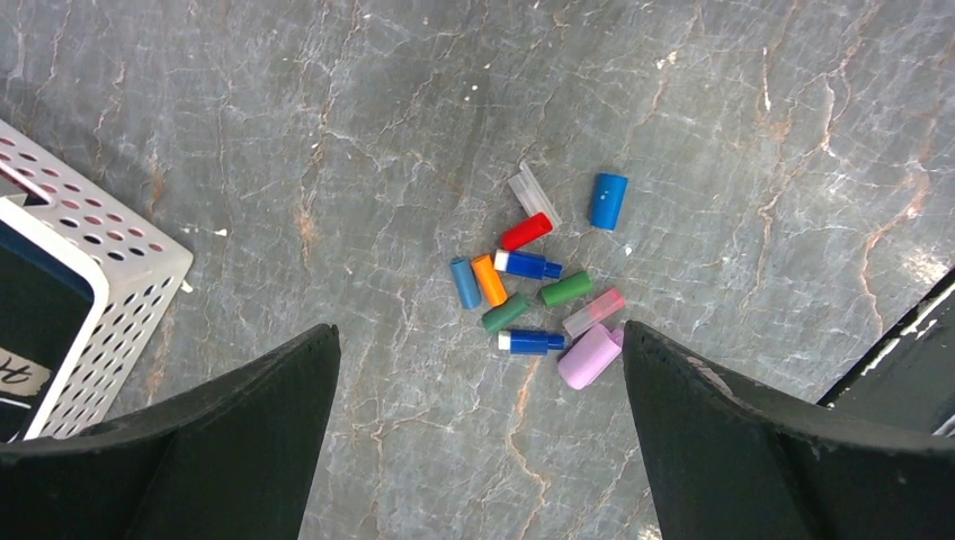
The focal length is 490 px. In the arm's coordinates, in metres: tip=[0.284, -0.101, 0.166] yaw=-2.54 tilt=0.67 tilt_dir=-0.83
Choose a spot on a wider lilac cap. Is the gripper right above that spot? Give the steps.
Wider lilac cap: at (598, 348)
Spot straight below the gripper: (507, 249)
Gap right in the picture ≈ 0.056 m
Gap up in the picture ≈ -0.059 m
Picture right, in the arm's axes = (cos(yaw), sin(yaw)) = (cos(-2.54), sin(-2.54)) = (-0.824, -0.566)
Picture up, in the arm's axes = (-sin(yaw), cos(yaw)) = (0.566, -0.824)
Move = gap right × picture right + gap up × picture up = 0.056 × (-0.824, -0.566) + (-0.059) × (0.566, -0.824) = (-0.080, 0.017) m
Target = tip + move = (0.284, -0.101) + (-0.080, 0.017) = (0.204, -0.084) m
Length of the move = √((-0.080)² + 0.017²) = 0.082 m
Lined up (within 0.02 m)? 0.082 ≥ 0.02, so no
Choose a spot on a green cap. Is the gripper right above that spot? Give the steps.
Green cap: at (571, 287)
Spot straight below the gripper: (507, 249)
Gap right in the picture ≈ 0.039 m
Gap up in the picture ≈ -0.023 m
Picture right, in the arm's axes = (cos(yaw), sin(yaw)) = (cos(-2.54), sin(-2.54)) = (-0.824, -0.566)
Picture up, in the arm's axes = (-sin(yaw), cos(yaw)) = (0.566, -0.824)
Move = gap right × picture right + gap up × picture up = 0.039 × (-0.824, -0.566) + (-0.023) × (0.566, -0.824) = (-0.045, -0.003) m
Target = tip + move = (0.284, -0.101) + (-0.045, -0.003) = (0.239, -0.104) m
Length of the move = √((-0.045)² + (-0.003)²) = 0.045 m
Lined up (within 0.02 m)? 0.045 ≥ 0.02, so no
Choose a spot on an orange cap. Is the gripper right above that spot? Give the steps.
Orange cap: at (482, 264)
Spot straight below the gripper: (507, 249)
Gap right in the picture ≈ -0.015 m
Gap up in the picture ≈ -0.009 m
Picture right, in the arm's axes = (cos(yaw), sin(yaw)) = (cos(-2.54), sin(-2.54)) = (-0.824, -0.566)
Picture up, in the arm's axes = (-sin(yaw), cos(yaw)) = (0.566, -0.824)
Move = gap right × picture right + gap up × picture up = -0.015 × (-0.824, -0.566) + (-0.009) × (0.566, -0.824) = (0.007, 0.016) m
Target = tip + move = (0.284, -0.101) + (0.007, 0.016) = (0.291, -0.085) m
Length of the move = √(0.007² + 0.016²) = 0.017 m
Lined up (within 0.02 m)? 0.017 < 0.02, so yes
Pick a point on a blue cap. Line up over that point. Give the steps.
Blue cap: at (612, 182)
Spot straight below the gripper: (507, 249)
Gap right in the picture ≈ 0.060 m
Gap up in the picture ≈ 0.039 m
Picture right, in the arm's axes = (cos(yaw), sin(yaw)) = (cos(-2.54), sin(-2.54)) = (-0.824, -0.566)
Picture up, in the arm's axes = (-sin(yaw), cos(yaw)) = (0.566, -0.824)
Move = gap right × picture right + gap up × picture up = 0.060 × (-0.824, -0.566) + 0.039 × (0.566, -0.824) = (-0.027, -0.066) m
Target = tip + move = (0.284, -0.101) + (-0.027, -0.066) = (0.257, -0.167) m
Length of the move = √((-0.027)² + (-0.066)²) = 0.071 m
Lined up to begin with (within 0.02 m)? 0.071 ≥ 0.02, so no
